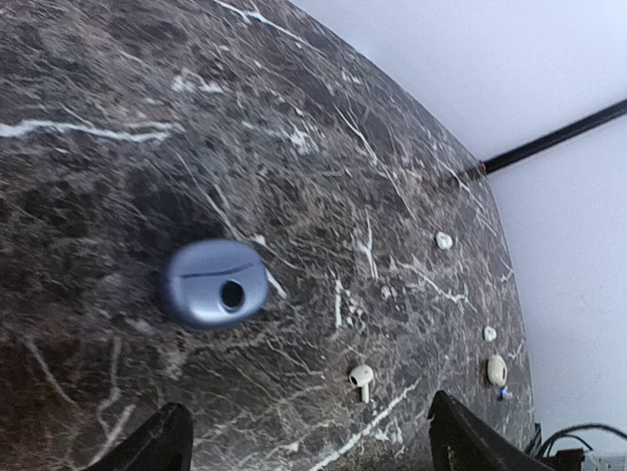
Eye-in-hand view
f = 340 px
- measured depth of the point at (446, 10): 43.7 centimetres.
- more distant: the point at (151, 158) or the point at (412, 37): The point at (412, 37).
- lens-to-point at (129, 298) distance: 15.5 centimetres.
